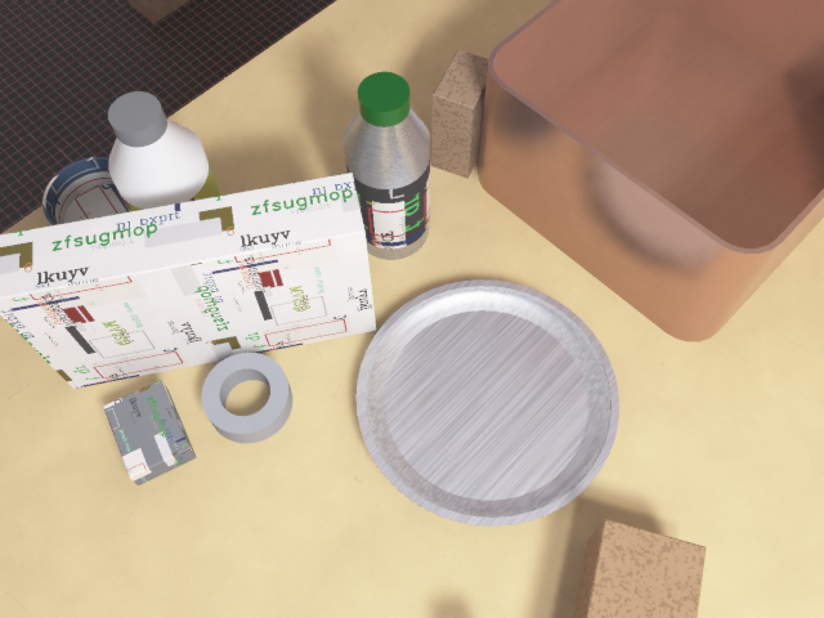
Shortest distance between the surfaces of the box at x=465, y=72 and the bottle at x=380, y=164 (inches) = 1.4 inches
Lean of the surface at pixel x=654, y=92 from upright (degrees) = 90°
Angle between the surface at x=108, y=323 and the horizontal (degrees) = 90°
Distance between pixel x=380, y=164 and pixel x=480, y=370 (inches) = 5.9 inches
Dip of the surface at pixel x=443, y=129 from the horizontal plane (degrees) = 90°
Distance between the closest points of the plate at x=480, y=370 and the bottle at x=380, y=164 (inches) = 1.5 inches
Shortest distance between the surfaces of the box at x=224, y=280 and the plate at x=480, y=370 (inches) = 0.2 inches
